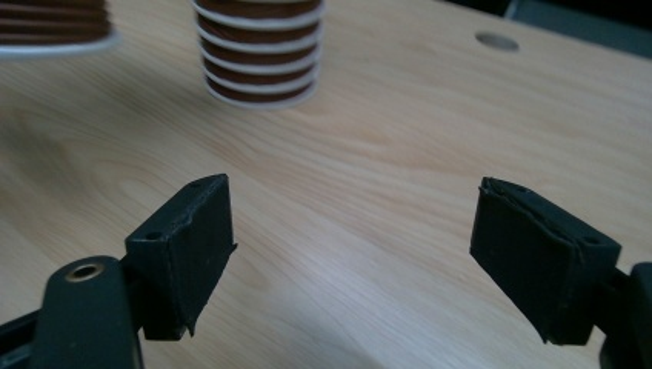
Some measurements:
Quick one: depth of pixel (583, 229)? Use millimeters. 68 millimeters
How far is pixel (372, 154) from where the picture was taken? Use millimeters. 213 millimeters
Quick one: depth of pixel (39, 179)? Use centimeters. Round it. 17 centimeters
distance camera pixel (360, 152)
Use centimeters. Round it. 21 centimeters
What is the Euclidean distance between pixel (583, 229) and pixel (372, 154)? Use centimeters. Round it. 15 centimeters
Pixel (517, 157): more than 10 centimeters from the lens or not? yes
